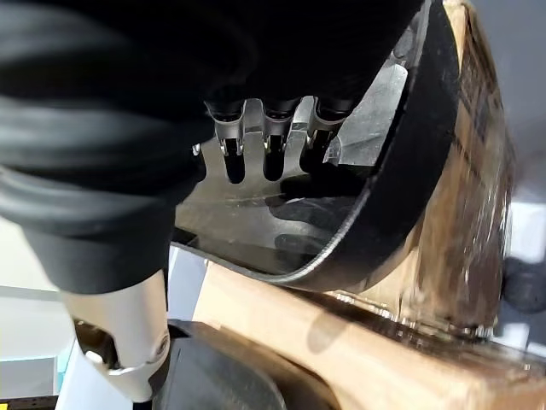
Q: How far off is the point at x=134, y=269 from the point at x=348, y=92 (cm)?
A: ~7.5 cm
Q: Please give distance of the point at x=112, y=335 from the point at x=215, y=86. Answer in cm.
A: Close to 7.0 cm.
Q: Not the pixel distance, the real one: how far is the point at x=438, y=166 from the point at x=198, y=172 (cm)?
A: Looks like 8.7 cm.
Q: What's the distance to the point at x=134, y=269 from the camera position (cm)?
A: It's 6.6 cm away.
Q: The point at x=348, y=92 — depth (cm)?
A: Depth: 7.7 cm.
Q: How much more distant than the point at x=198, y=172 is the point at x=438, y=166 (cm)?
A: Around 3.3 cm deeper.
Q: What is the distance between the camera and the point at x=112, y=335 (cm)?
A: The point at x=112, y=335 sits about 7.5 cm away.
